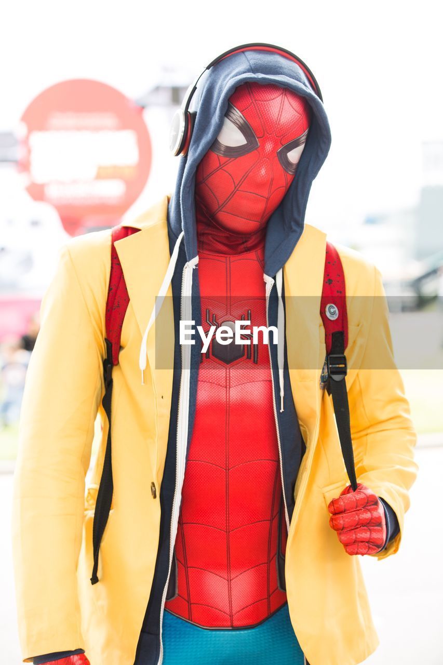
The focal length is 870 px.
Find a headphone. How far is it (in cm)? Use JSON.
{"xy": [189, 117], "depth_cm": 127.7}
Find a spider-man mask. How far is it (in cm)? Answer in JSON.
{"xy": [253, 157], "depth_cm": 125.2}
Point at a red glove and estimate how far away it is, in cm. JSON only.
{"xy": [358, 520], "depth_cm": 122.0}
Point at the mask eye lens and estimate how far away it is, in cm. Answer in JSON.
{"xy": [235, 135], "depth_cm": 124.5}
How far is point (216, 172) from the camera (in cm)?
127.0
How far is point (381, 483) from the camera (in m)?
1.282
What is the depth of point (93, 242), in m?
1.260
